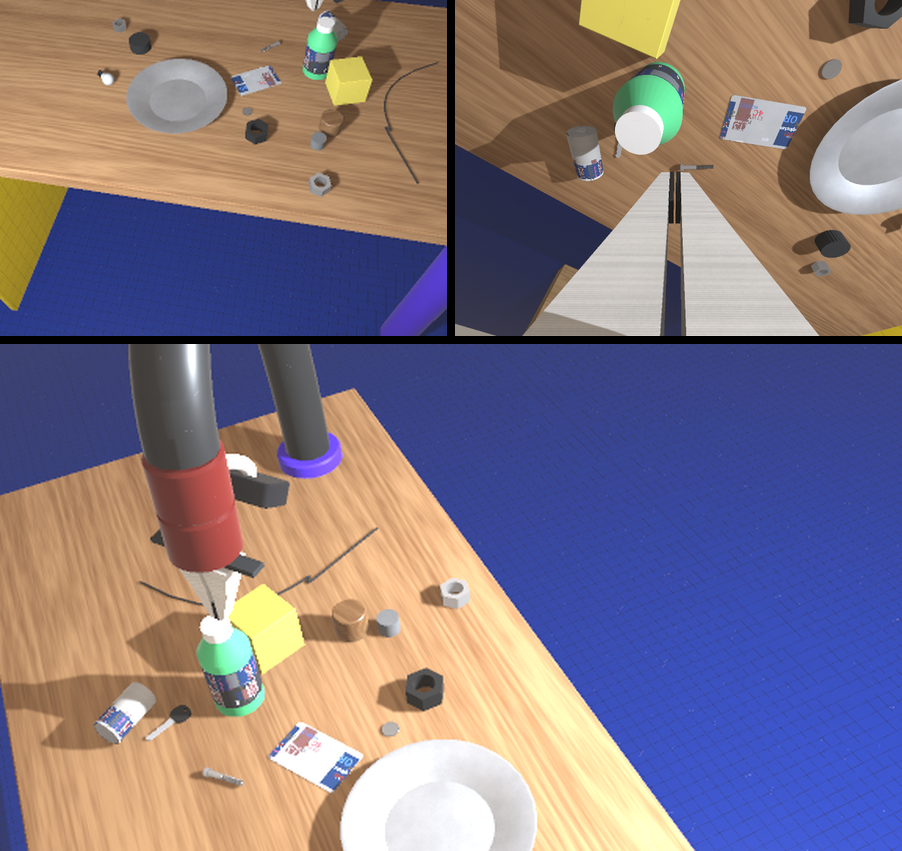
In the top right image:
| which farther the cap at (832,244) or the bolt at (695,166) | the cap |
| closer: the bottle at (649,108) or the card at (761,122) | the bottle |
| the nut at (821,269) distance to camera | 15.0 inches |
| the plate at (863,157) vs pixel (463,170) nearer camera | the plate at (863,157) |
